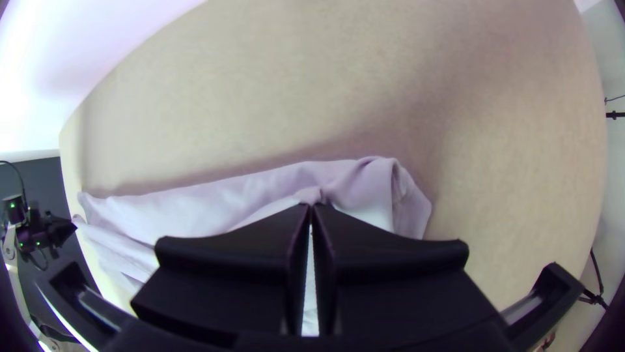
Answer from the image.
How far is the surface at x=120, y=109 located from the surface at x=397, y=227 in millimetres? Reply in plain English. Best guess: 326 millimetres.
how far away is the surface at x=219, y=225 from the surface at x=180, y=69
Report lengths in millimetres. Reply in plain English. Estimated: 144 millimetres.
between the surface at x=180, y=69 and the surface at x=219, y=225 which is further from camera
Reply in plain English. The surface at x=180, y=69, by depth.
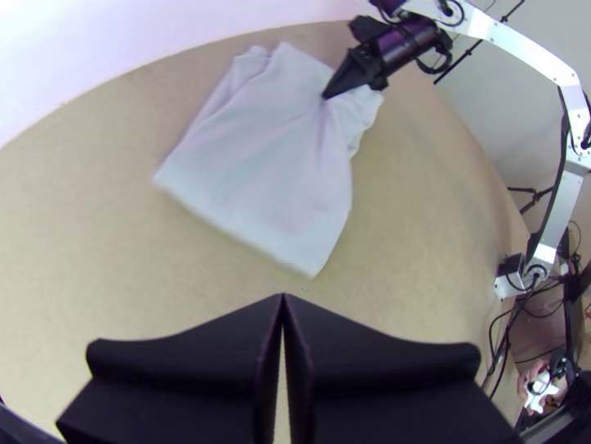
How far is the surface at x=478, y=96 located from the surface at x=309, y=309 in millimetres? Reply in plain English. Best guess: 1918 millimetres.
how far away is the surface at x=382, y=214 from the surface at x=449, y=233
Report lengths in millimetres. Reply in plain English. Estimated: 156 millimetres.
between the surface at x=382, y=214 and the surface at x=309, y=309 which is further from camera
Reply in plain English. The surface at x=382, y=214, by depth.
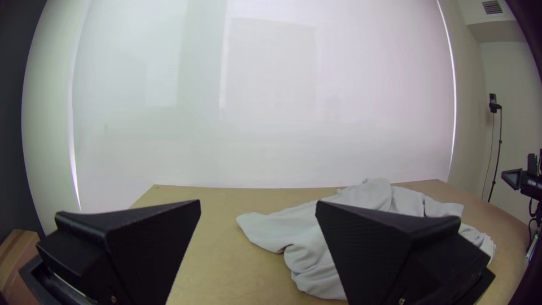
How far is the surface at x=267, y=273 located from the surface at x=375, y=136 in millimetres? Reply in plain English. Best guess: 588 millimetres.
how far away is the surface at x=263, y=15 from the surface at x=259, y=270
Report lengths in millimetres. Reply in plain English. Estimated: 647 millimetres.
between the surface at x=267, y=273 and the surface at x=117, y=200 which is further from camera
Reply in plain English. The surface at x=117, y=200, by depth.
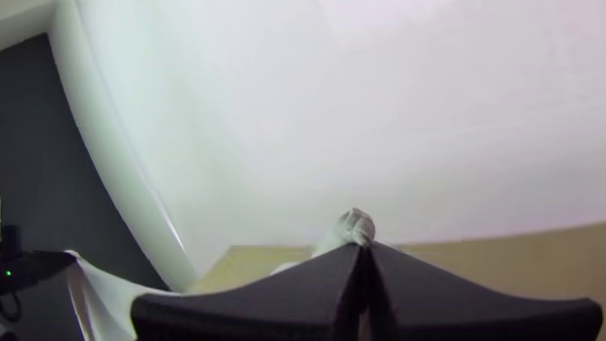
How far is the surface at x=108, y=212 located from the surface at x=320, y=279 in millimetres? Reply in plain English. Best guess: 1909 millimetres.
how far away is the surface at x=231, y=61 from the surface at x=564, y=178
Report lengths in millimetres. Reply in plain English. Estimated: 739 millimetres.
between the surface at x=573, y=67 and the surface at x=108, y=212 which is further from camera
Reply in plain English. The surface at x=108, y=212, by depth.
